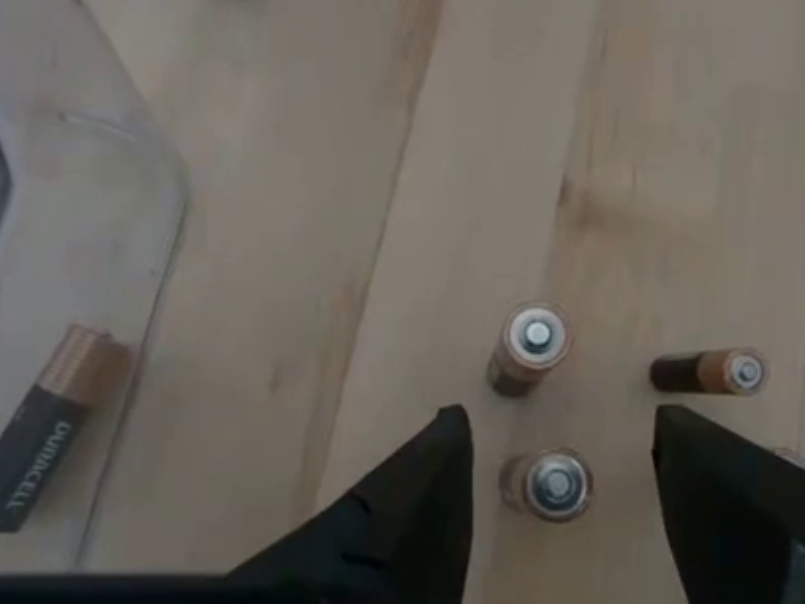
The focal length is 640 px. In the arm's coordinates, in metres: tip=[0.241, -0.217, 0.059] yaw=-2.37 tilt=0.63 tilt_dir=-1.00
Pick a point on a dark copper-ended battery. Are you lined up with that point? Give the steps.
Dark copper-ended battery: pixel (88, 363)
Where the gripper would land if lowered straight down: (540, 444)
Gap right in the image ≈ -0.103 m
Gap up in the image ≈ 0.022 m
Image right, in the arm's axes = (cos(yaw), sin(yaw)) = (cos(-2.37), sin(-2.37)) = (-0.717, -0.697)
Image up, in the arm's axes = (-sin(yaw), cos(yaw)) = (0.697, -0.717)
Move = gap right × image right + gap up × image up = -0.103 × (-0.717, -0.697) + 0.022 × (0.697, -0.717) = (0.089, 0.056) m
Goal = tip + move = (0.241, -0.217) + (0.089, 0.056) = (0.330, -0.161) m
Length of the move = √(0.089² + 0.056²) = 0.105 m
Lined up (within 0.02 m)? 0.105 ≥ 0.02, so no
